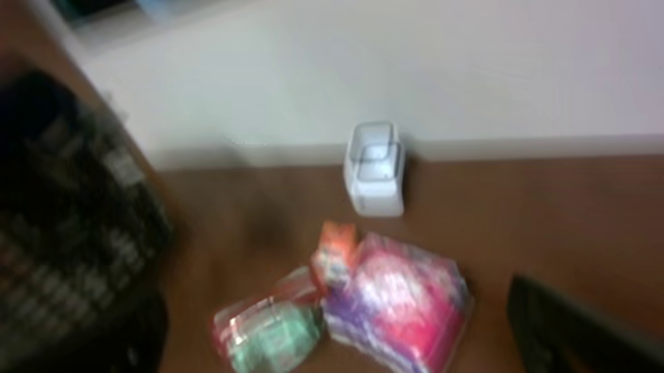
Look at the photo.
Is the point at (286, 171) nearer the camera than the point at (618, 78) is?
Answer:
no
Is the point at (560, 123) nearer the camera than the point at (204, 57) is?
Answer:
yes
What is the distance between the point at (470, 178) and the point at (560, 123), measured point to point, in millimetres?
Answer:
169 mm
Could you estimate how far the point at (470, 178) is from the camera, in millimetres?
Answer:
555 mm
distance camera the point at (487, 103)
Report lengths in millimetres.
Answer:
563 mm
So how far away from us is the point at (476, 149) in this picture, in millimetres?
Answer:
603 mm
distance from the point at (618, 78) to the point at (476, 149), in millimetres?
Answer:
214 mm
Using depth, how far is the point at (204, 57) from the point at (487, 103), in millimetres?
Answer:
562 mm
